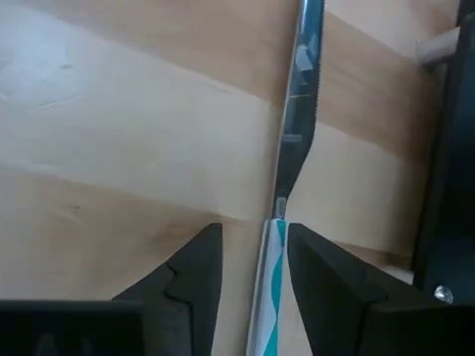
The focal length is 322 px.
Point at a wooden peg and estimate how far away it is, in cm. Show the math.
Location: (435, 44)
Edges: (435, 36), (446, 61)
Size in pixels = sqrt((446 - 435)^2 + (61 - 36)^2) = 27 px
Physical size ≈ 1.2 cm
Depth = focal length * physical size / size in pixels = 322 * 1.2 / 27 = 14.3 cm
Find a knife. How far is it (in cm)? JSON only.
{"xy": [294, 118], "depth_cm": 11.2}
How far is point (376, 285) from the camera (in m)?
0.064
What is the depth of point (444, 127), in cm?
12.2
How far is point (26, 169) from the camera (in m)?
0.084
